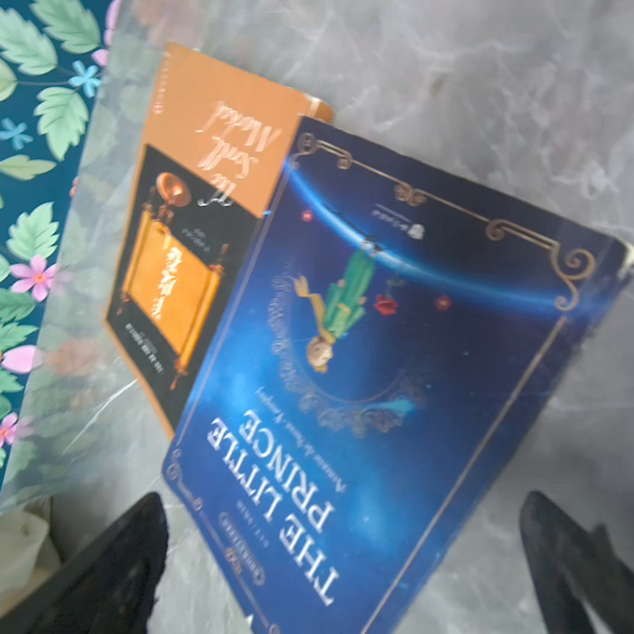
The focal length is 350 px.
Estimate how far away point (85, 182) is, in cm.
42.0
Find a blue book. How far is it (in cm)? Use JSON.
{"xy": [421, 300], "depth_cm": 13.7}
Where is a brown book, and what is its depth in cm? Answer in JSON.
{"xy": [224, 117], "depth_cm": 21.9}
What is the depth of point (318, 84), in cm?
20.1
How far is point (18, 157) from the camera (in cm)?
41.6
